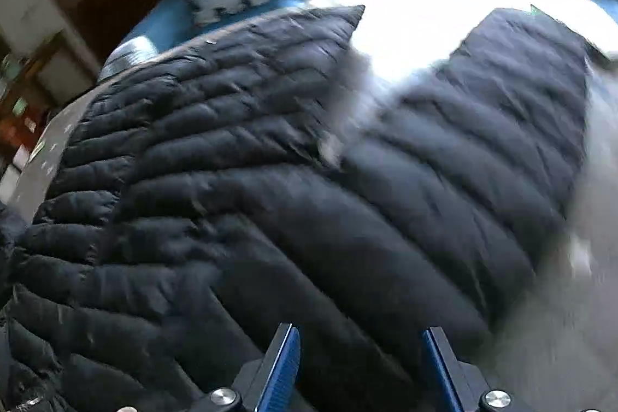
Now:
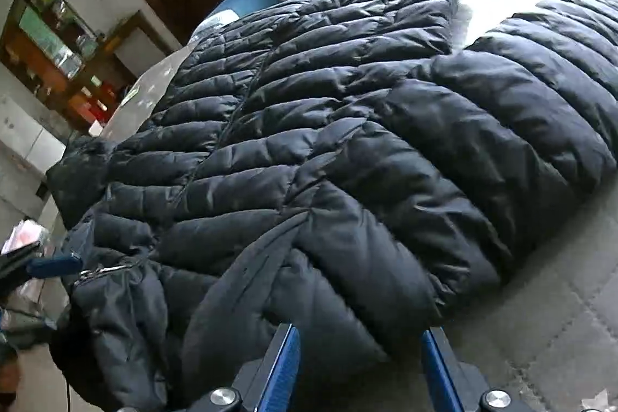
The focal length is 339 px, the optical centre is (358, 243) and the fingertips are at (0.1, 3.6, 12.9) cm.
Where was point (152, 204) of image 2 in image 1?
[49, 323]
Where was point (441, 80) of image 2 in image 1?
[290, 214]
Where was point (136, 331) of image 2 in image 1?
out of view
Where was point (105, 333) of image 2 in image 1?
out of view
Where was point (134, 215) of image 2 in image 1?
[38, 331]
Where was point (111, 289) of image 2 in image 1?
out of view
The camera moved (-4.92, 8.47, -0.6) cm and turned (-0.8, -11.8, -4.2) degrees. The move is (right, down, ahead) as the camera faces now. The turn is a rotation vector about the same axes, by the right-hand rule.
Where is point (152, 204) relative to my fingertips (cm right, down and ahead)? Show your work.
Match in image 1: (49, 323)
Lens distortion: too large to triangulate
Depth by eye ~ 26.3 cm
Right of the camera ~ -18.6 cm
Down from the camera ~ -3.5 cm
From the fingertips = (right, down, depth) - fingertips = (-18.6, -3.5, 26.3) - (0.1, 3.6, 12.9) = (-18.7, -7.1, 13.4) cm
Between the fingers? no
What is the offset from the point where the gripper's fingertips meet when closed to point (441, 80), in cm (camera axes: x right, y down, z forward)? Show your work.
Match in image 1: (290, 214)
Lens distortion: too large to triangulate
Depth by eye ~ 17.8 cm
Right of the camera ~ 4.9 cm
Down from the camera ~ -9.6 cm
From the fingertips = (right, down, depth) - fingertips = (4.9, -9.6, 17.8) - (0.1, 3.6, 12.9) = (4.8, -13.2, 4.9) cm
Between the fingers? no
